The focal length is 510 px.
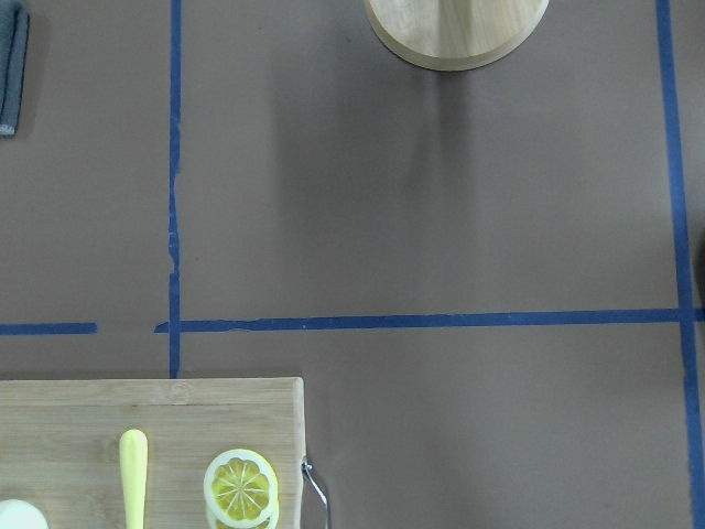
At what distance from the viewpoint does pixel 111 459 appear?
0.41 meters

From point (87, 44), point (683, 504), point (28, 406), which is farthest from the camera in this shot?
point (87, 44)

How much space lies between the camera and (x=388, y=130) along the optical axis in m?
0.42

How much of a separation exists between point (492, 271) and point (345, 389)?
0.15 meters

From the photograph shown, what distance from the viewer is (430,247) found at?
1.324 ft

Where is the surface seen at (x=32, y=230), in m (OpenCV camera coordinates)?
(-0.290, -0.029, 0.458)

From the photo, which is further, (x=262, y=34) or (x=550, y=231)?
(x=262, y=34)

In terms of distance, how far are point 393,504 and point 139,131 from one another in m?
0.38

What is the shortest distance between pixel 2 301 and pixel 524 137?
0.47 m

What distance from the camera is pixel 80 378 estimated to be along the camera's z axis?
44.0cm

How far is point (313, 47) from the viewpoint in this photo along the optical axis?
430 millimetres

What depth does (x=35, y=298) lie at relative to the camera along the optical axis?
1.485 ft

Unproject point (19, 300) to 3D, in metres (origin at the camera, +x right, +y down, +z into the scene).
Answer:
(-0.300, 0.034, 0.455)

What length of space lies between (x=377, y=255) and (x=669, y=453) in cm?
25.8

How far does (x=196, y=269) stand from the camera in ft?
1.42

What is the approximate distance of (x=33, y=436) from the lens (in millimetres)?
426

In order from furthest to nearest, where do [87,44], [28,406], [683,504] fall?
[87,44] > [28,406] > [683,504]

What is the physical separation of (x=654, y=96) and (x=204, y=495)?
46.5cm

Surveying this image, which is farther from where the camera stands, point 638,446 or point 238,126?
point 238,126

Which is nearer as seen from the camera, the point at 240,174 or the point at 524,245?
the point at 524,245

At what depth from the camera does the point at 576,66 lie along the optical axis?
397mm

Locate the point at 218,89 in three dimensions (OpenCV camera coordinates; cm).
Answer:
(-11.7, -15.0, 44.0)

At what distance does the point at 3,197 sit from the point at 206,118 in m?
0.20
